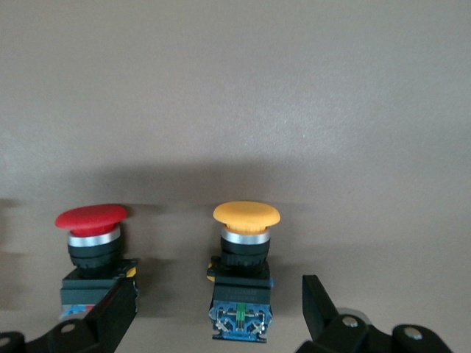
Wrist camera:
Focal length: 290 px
<question>Where does the yellow button seen at (247, 214) lie vertically with respect to the gripper's line of approach, according to the wrist camera (centimeters)? Tell me briefly.</question>
<answer>It's 3.8 centimeters up.</answer>
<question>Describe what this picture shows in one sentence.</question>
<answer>Two mushroom-shaped push buttons, one red and one yellow, with black and blue bases sit on a plain grey surface, with black gripper fingers visible at the bottom edge.</answer>
<question>How big is the sideways gap from the hand to the yellow button seen at (247, 214), and which way (centimeters)? Reply in plain English.</question>
<answer>1.7 centimeters to the right to line up with the yellow button seen at (247, 214).</answer>
